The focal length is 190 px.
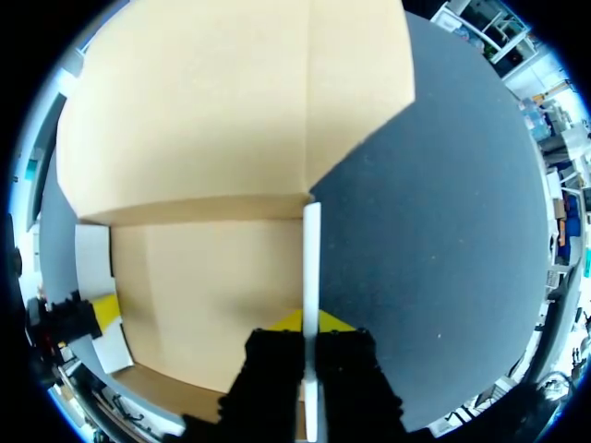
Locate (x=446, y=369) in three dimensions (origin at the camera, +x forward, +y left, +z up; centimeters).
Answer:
(11.7, -13.2, -12.8)

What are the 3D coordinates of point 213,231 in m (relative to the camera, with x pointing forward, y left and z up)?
(0.108, 0.059, 0.004)

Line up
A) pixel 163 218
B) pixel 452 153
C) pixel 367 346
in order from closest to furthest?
pixel 367 346, pixel 163 218, pixel 452 153

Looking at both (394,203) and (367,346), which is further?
(394,203)

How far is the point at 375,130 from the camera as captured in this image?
0.382 ft

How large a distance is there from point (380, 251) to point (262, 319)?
85 millimetres

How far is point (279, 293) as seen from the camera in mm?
109

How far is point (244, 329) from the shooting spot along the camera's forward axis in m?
0.11

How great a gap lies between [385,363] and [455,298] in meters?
0.08

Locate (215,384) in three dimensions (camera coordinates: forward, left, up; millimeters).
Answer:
(107, 75, -117)

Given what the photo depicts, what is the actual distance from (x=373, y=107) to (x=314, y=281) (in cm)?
12.6

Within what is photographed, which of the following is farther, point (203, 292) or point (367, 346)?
point (203, 292)

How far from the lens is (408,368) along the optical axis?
0.379 feet

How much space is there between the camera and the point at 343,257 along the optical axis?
0.11 m

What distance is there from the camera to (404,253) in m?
0.12

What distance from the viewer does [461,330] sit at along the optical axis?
118mm

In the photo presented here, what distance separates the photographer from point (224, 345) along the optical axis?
108 mm

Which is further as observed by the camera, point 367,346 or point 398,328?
point 398,328

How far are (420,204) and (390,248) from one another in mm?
40

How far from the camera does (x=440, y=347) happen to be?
0.12 meters

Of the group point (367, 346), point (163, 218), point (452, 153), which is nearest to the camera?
point (367, 346)

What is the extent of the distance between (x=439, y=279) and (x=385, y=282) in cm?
4.7
